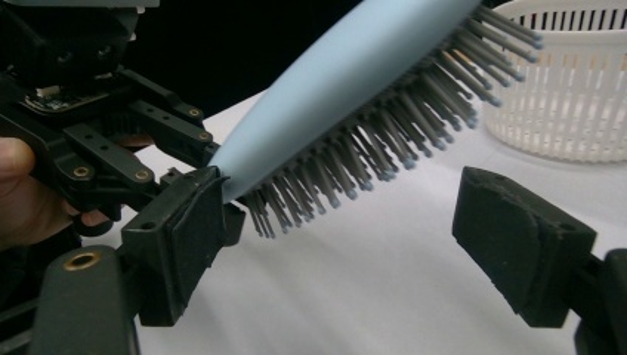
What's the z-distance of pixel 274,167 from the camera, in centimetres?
The depth is 10.7 cm.

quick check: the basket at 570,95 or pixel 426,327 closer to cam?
Pixel 426,327 is closer to the camera.

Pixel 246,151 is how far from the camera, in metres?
Maybe 0.104 m.

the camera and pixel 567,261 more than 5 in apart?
no

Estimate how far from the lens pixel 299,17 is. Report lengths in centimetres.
Roughly 133.0 cm from the viewpoint.

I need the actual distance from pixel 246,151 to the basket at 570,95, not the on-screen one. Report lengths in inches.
8.6 in

